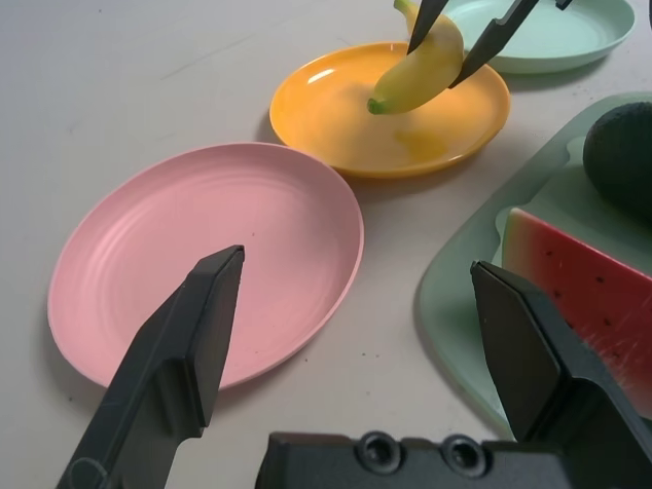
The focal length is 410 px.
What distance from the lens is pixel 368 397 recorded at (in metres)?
0.211

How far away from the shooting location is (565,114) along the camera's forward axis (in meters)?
0.332

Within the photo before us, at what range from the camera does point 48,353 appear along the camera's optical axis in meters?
0.257

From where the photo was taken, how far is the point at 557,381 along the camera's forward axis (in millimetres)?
79

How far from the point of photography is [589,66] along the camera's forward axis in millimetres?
368

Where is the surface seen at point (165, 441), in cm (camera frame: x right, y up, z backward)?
(-3.2, -3.9, -7.9)

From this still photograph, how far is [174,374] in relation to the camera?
7.9 cm

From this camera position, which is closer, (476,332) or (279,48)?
(476,332)

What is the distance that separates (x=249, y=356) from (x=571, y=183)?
24.7cm

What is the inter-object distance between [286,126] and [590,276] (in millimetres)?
264

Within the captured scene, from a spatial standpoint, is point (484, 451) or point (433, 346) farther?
point (433, 346)

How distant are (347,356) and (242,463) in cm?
7.6

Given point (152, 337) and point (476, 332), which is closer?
point (152, 337)

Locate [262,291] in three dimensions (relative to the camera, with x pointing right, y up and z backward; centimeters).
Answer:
(-4.0, -3.0, -25.9)

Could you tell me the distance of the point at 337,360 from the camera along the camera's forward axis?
0.745 ft

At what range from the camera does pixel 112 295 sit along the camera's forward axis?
0.875 ft

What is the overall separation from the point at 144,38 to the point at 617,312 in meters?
0.631

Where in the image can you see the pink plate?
(201, 252)
